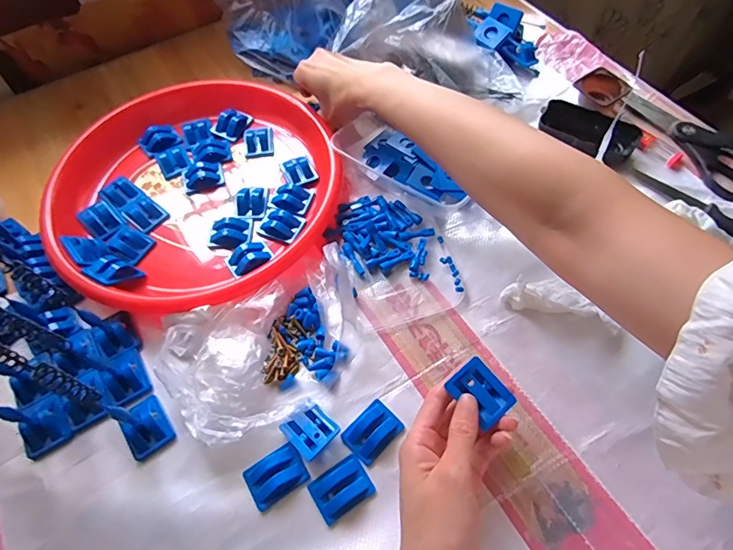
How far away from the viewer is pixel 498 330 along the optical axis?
1.346ft

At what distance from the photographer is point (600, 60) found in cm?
58.1

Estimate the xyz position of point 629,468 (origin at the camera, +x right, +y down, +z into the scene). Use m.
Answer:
(0.210, 0.154, 0.343)

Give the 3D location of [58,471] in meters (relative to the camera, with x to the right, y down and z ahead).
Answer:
(-0.247, 0.159, 0.377)

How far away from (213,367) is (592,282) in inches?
11.91

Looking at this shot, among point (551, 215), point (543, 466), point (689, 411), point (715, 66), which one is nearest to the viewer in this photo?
point (689, 411)

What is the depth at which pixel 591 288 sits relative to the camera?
0.296 meters

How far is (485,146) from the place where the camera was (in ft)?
1.097

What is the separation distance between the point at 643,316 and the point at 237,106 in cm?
50.2

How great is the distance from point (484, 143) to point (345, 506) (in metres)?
0.298

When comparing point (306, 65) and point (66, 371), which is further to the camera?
point (306, 65)

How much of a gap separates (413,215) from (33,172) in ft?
1.487

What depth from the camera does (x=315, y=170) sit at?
50.6 cm

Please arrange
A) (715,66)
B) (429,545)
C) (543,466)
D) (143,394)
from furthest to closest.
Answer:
(715,66)
(143,394)
(543,466)
(429,545)

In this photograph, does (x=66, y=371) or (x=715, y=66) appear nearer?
(x=66, y=371)

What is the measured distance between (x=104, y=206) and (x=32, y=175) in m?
0.133

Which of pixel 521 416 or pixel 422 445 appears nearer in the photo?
pixel 422 445

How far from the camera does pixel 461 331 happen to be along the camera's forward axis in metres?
0.409

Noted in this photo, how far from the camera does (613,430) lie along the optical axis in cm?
35.8

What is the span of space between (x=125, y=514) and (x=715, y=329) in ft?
1.373

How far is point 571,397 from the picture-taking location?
0.376 metres

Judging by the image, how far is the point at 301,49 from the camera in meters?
0.586

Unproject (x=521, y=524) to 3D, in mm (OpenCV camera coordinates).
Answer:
(118, 188, 329)
